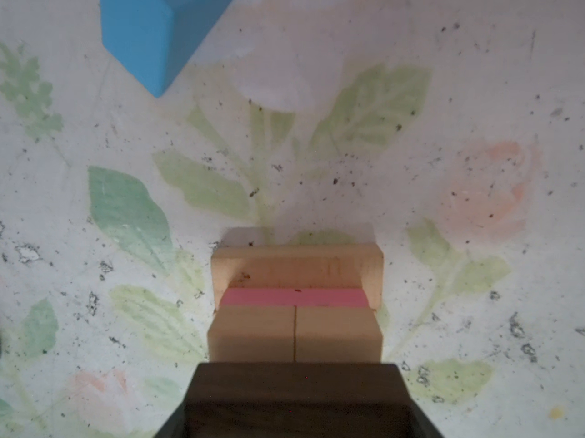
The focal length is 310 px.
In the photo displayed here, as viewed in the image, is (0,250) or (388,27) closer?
(388,27)

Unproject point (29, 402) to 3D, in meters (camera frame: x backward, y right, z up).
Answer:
(-0.170, -0.150, -0.098)

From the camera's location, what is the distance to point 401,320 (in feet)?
0.495

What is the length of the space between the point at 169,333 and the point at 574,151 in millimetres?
203

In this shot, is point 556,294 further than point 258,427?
Yes

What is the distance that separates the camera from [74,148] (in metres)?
0.138

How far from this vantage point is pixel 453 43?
0.124m

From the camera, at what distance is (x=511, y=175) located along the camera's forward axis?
13.4cm

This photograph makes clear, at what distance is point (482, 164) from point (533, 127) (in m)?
0.024

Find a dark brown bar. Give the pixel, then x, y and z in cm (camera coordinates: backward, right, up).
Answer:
(297, 420), at (-7.5, 0.1, -4.8)

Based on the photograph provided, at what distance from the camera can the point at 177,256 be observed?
0.483 feet

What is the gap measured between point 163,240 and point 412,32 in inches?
5.29

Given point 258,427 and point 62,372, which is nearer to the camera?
point 258,427

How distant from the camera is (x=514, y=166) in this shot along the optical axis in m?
0.133

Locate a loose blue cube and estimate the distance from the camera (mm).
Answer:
(162, 15), 101 mm

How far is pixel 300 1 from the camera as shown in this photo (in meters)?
0.122

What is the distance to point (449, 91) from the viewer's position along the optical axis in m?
0.127

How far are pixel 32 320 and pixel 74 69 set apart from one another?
4.68 inches

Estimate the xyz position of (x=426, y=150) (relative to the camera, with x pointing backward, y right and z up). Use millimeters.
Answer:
(-133, 57, 27)
